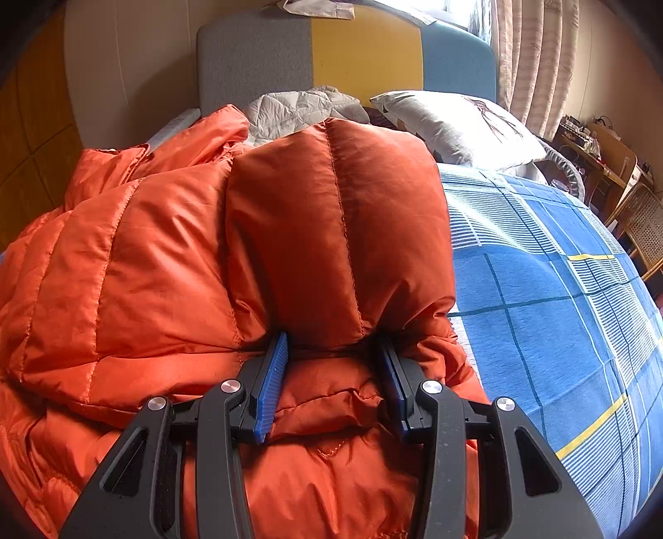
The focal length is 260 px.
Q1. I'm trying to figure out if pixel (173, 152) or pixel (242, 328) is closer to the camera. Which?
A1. Pixel (242, 328)

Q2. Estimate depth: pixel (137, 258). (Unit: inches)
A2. 3.7 inches

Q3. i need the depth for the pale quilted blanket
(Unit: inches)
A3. 21.8 inches

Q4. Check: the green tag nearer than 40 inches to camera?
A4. Not visible

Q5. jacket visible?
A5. Yes

